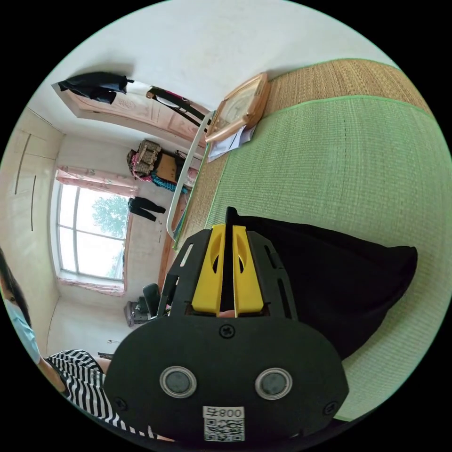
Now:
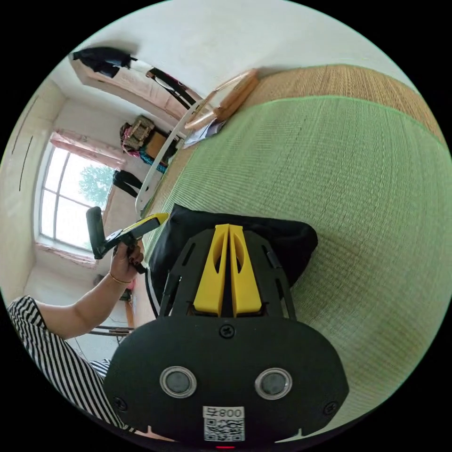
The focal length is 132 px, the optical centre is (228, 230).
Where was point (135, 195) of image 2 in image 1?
[154, 218]
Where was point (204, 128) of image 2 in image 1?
[232, 137]
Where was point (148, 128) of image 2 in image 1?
[155, 151]
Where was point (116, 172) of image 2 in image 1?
[130, 199]
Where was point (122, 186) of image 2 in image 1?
[139, 212]
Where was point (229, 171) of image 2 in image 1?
[286, 175]
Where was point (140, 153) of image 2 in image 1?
[152, 177]
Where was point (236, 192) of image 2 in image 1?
[305, 195]
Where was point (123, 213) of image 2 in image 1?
[145, 239]
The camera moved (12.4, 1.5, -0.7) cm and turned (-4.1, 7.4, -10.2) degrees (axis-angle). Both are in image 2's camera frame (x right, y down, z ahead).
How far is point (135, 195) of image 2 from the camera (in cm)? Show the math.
Match in image 1: (154, 218)
Lens distortion: too large to triangulate
Estimated depth ≈ 226.1 cm
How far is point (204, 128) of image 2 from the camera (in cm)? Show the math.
Match in image 1: (232, 137)
Lens distortion: too large to triangulate
Estimated depth ≈ 45.2 cm
